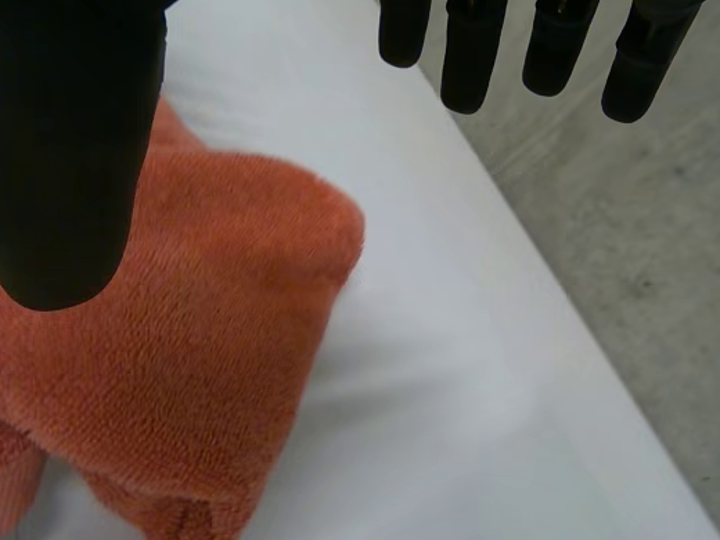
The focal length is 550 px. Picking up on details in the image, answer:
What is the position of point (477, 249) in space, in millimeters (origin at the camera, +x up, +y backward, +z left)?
(20, -533, -115)

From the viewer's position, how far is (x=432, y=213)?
1.700ft

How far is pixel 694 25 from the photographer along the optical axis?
0.514 m

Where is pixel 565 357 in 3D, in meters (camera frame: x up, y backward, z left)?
(-0.084, -0.516, -0.197)

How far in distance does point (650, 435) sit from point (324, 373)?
0.402 m

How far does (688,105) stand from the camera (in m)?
0.521

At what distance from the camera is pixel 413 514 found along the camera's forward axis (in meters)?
0.286

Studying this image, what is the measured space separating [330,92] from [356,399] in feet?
1.122

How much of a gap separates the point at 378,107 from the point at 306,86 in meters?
0.097

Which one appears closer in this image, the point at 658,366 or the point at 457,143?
the point at 658,366

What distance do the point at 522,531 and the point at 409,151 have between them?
1.227 ft

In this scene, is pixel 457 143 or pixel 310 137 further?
pixel 457 143

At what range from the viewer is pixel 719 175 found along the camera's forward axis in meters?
0.505

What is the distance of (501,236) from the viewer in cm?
58.8

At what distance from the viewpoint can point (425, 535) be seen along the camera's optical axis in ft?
0.924

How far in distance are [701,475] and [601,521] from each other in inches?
8.32

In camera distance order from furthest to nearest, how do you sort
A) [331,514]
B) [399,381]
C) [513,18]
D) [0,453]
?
[513,18], [399,381], [331,514], [0,453]

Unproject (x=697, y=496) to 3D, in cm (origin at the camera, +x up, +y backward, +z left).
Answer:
(-22.4, -52.6, -33.4)

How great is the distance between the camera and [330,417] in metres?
0.290

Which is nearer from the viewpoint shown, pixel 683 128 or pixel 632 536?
pixel 632 536

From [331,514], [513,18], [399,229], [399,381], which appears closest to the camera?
[331,514]

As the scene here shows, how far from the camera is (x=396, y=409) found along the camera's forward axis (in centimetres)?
32.5

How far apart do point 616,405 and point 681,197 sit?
21.7 centimetres
